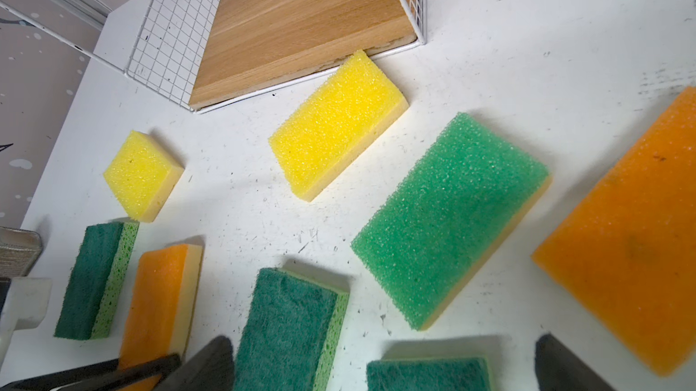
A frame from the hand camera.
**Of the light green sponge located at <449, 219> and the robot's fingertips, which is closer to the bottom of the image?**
The robot's fingertips

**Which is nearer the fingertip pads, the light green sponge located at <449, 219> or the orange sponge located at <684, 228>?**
The light green sponge

